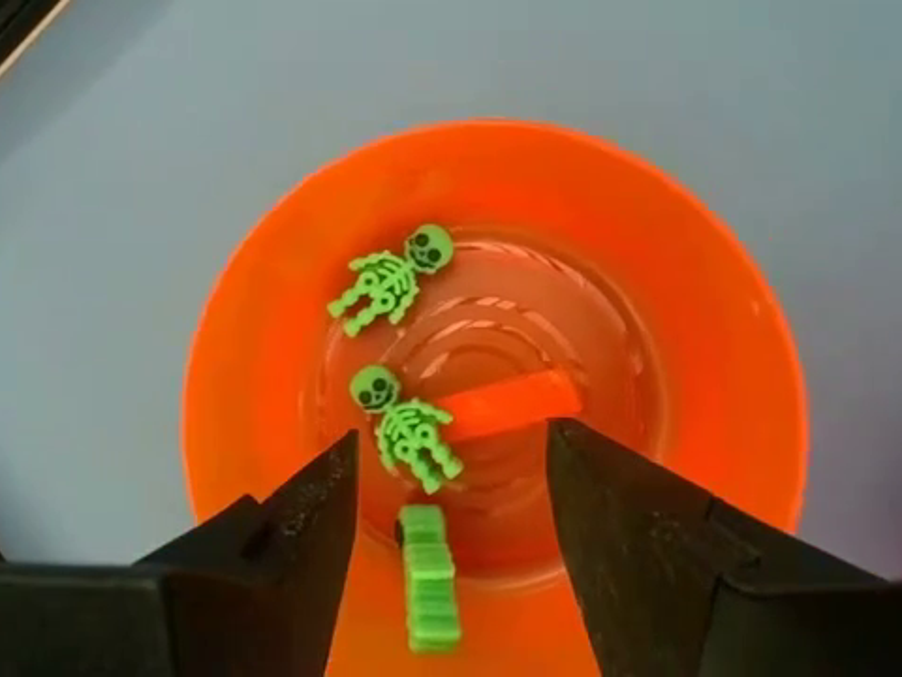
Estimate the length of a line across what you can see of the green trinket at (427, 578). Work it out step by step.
True size ≈ 1.0 cm
Opposite edges: (407, 580), (454, 576)
Apparent size = √((454 − 407)² + (580 − 576)²) = 47 px
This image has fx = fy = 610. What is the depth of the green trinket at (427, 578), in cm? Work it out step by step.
Depth = focal length × true size ÷ apparent size = 610 × 1.0 ÷ 47 = 13.0 cm
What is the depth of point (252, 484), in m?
0.137
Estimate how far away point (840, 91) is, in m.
0.143
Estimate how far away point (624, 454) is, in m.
0.088
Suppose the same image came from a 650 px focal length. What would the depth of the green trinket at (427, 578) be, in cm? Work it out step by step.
Depth = focal length × true size ÷ apparent size = 650 × 1.0 ÷ 47 = 13.8 cm
